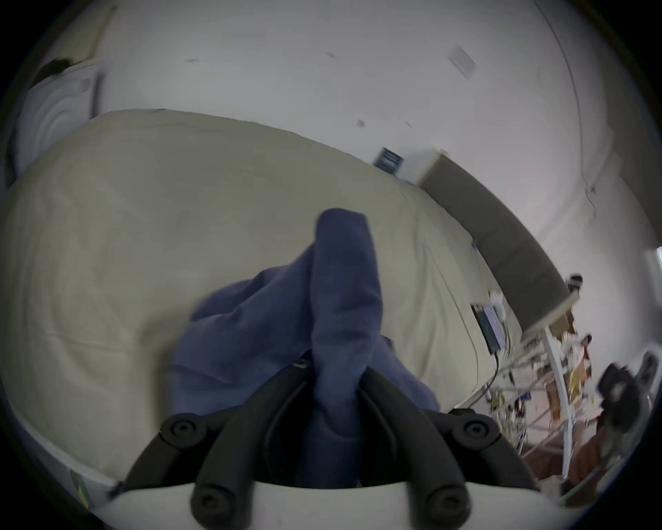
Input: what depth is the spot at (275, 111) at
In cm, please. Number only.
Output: 77.2
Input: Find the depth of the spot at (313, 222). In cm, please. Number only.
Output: 33.7
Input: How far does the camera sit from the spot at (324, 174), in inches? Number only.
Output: 20.8
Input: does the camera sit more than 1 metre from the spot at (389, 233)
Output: no
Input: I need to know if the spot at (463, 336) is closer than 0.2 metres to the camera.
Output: no
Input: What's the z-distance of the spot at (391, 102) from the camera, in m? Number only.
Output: 0.868
